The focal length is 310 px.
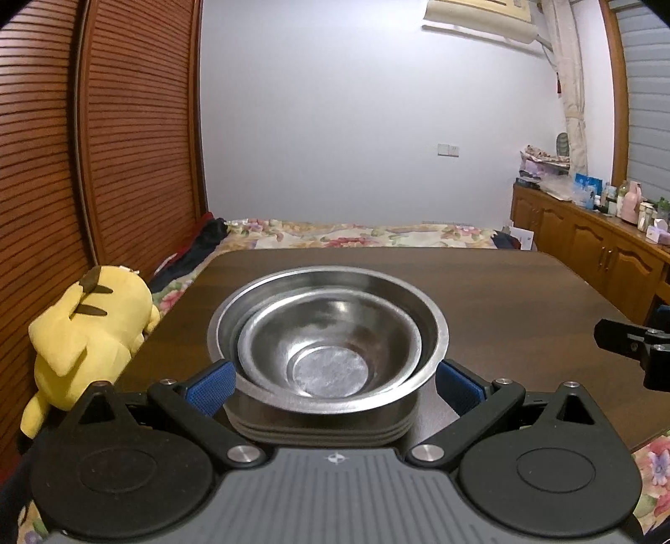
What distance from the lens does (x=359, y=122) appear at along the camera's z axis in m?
1.978

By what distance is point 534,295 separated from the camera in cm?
41.0

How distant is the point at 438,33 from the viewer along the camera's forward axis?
1626 mm

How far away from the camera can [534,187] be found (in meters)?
1.855

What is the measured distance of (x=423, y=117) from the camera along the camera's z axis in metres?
1.943

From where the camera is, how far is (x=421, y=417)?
232 mm

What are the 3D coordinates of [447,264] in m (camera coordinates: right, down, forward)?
(0.183, -0.044, 0.511)

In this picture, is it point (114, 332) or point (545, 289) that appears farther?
point (114, 332)

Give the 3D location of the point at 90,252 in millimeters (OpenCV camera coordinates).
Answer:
(-702, -106, 661)

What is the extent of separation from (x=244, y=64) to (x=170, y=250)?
1.634 metres

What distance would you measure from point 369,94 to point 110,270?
1991mm

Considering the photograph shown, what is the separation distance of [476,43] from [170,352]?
8.687 ft

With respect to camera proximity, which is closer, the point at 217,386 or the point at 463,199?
the point at 217,386

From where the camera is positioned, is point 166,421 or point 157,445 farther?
point 166,421

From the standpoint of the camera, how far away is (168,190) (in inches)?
41.59

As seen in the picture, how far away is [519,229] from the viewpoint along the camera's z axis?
197.8 centimetres

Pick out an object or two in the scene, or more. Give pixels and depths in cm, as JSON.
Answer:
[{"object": "floral cover", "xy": [355, 232], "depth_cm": 151.6}, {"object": "yellow plush toy", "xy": [88, 331], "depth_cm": 50.0}, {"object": "wooden cabinet", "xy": [606, 260], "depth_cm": 113.6}, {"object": "dark wooden table", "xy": [502, 293], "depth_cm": 41.8}]

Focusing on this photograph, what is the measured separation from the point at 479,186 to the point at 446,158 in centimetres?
34.0
